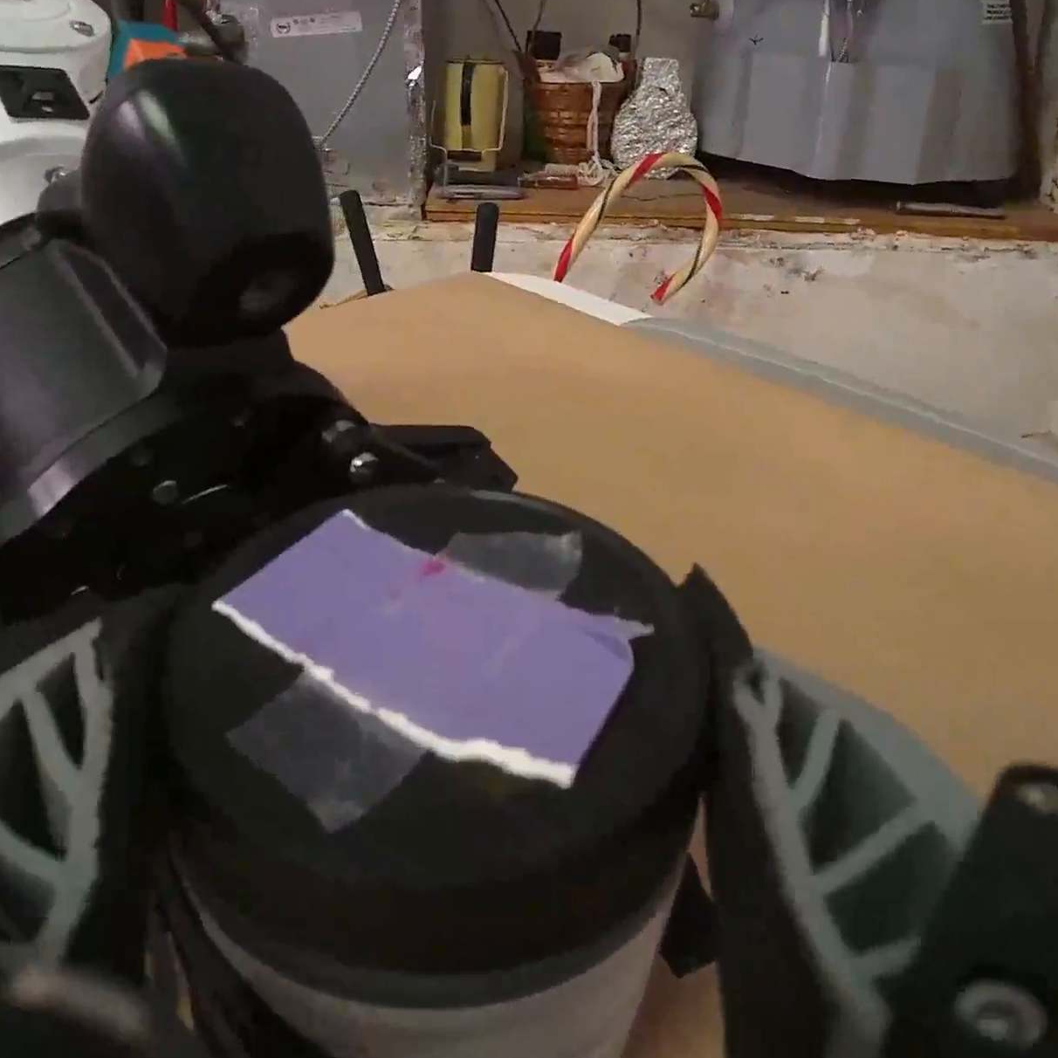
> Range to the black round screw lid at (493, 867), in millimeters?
From the viewpoint of this photo, the black round screw lid at (493, 867) is 74mm away.
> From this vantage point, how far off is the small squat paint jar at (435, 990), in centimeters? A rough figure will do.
The small squat paint jar at (435, 990) appears at a camera distance of 8cm.
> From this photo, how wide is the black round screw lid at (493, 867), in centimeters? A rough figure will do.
The real-world width of the black round screw lid at (493, 867) is close to 6cm.
